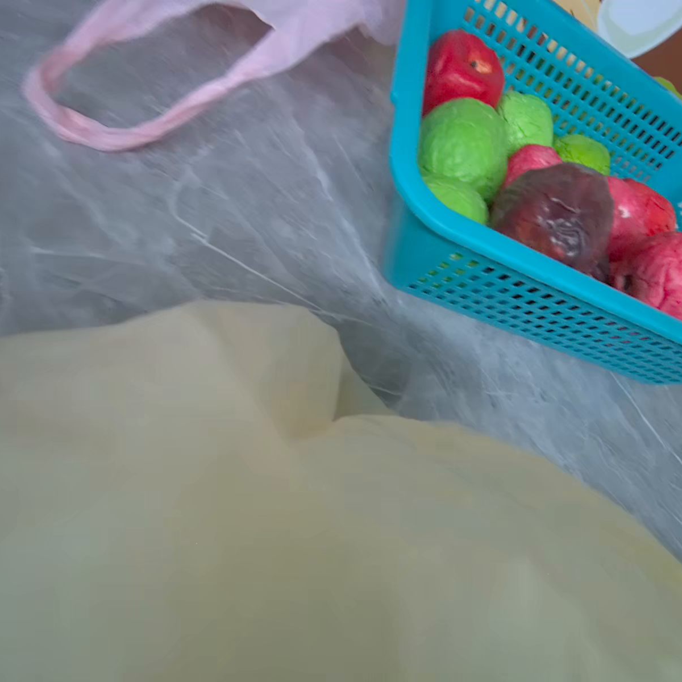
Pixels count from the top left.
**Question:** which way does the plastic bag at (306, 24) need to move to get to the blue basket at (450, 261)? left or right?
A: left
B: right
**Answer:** B

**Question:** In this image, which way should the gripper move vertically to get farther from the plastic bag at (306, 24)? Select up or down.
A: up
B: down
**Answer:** B

